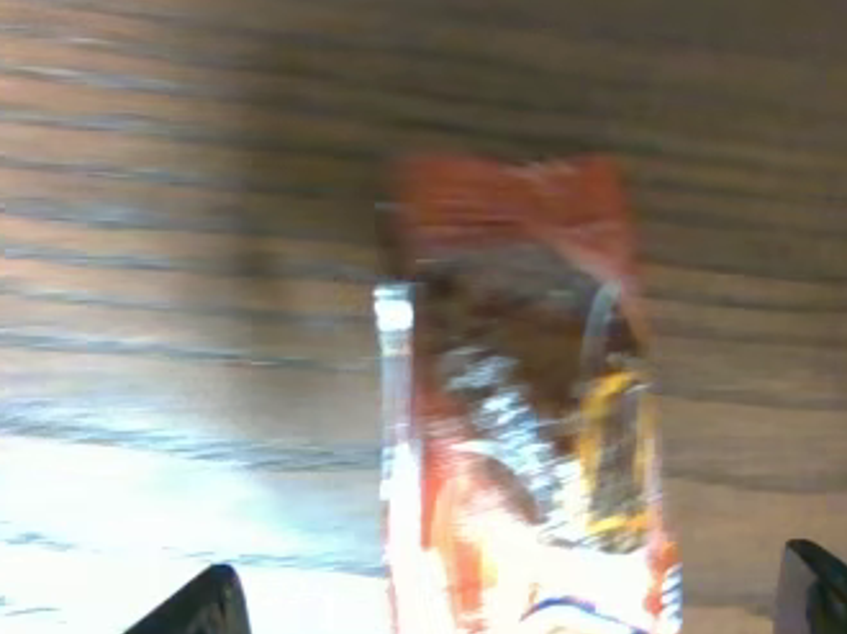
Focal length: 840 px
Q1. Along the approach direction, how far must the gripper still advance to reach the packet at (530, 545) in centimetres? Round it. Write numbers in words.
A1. three centimetres

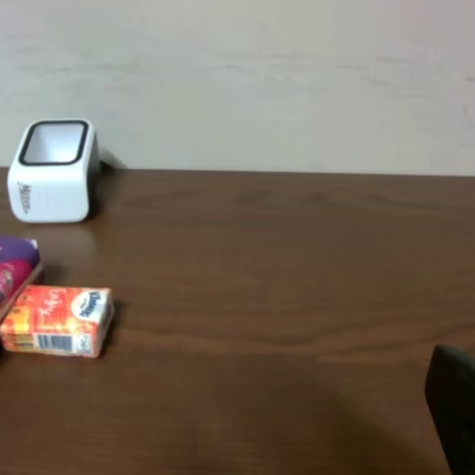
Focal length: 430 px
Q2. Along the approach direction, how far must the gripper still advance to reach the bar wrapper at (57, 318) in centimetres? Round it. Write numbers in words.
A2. eighteen centimetres

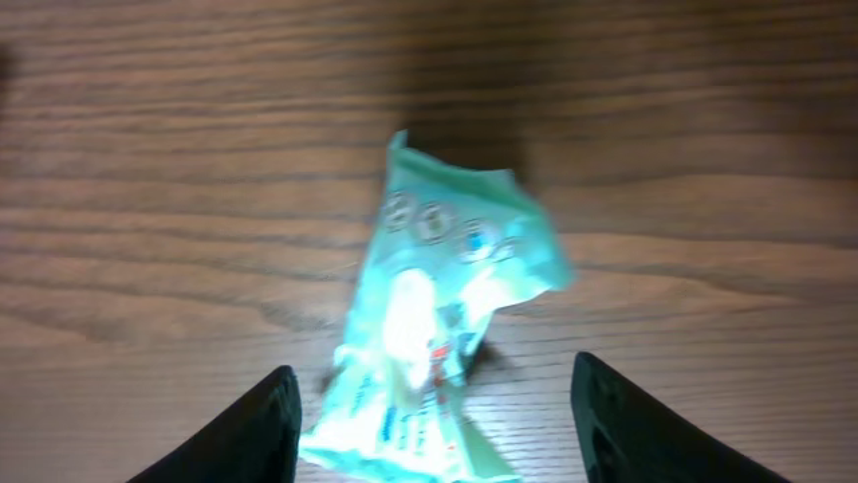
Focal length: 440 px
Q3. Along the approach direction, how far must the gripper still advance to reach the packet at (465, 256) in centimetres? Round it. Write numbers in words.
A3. four centimetres

